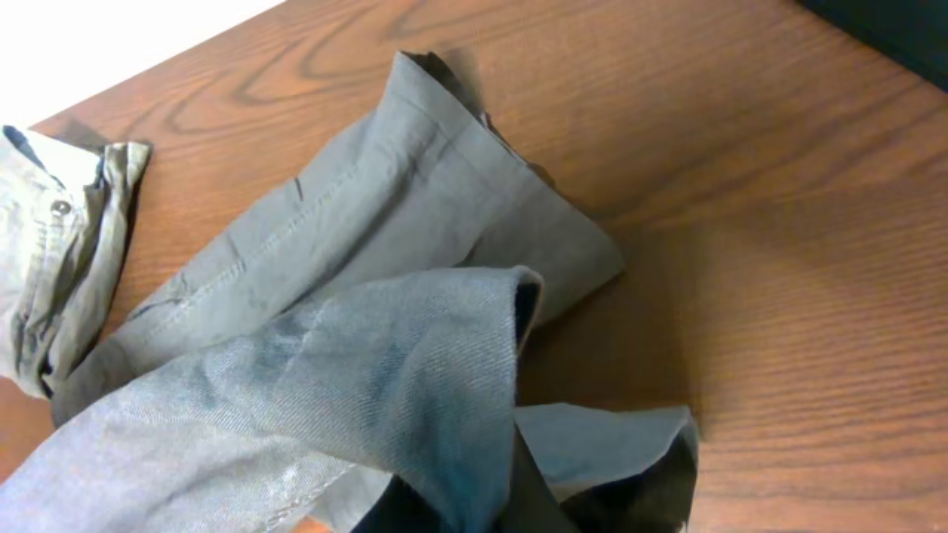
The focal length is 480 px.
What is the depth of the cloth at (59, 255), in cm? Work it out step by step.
Real span ~ 27.8 cm
Edge pixels: (41, 395), (74, 148)
Apparent span = sqrt((74 - 41)**2 + (395 - 148)**2) = 249 px
Distance = focal length * real span / apparent span = 480 * 27.8 / 249 = 53.6 cm
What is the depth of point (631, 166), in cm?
33.2
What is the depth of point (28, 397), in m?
0.54
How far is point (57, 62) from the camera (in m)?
0.60
